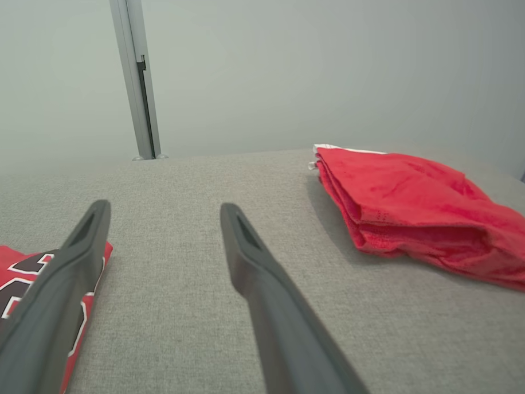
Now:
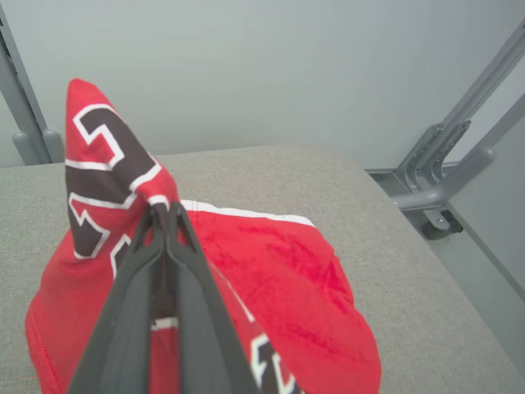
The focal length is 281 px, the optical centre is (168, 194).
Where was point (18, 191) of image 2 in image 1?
[165, 163]
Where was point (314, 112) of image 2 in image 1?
[408, 138]
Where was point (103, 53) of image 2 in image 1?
[217, 89]
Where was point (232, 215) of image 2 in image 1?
[363, 151]
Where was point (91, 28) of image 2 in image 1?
[210, 70]
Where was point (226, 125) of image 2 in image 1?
hidden
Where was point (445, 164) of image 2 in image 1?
out of view
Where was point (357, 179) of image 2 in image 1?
[470, 156]
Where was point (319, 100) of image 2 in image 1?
[411, 126]
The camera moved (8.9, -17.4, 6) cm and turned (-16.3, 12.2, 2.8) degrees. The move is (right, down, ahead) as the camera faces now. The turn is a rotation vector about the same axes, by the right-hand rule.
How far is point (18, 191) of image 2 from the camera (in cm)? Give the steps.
Match in image 1: (165, 163)
Lens distortion: small
With the camera's turn undone = (165, 163) rotated by (16.3, -12.2, -2.8) degrees = (97, 76)
Shift in y = 76 - 191 = -115 px
Pixels from centre = 76 - 194 = -118 px
Depth = (focal length × move down - pixels from centre × move ahead) / shift = (281 × (-17.4) - (-118) × 6) / (-115) = (-4889.4 - (-708)) / (-115) = -4181.4 / (-115) = 36.4 cm
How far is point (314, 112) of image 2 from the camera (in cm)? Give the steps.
Match in image 1: (408, 138)
Lens distortion: too large to triangulate
Depth ≈ 66.7 cm
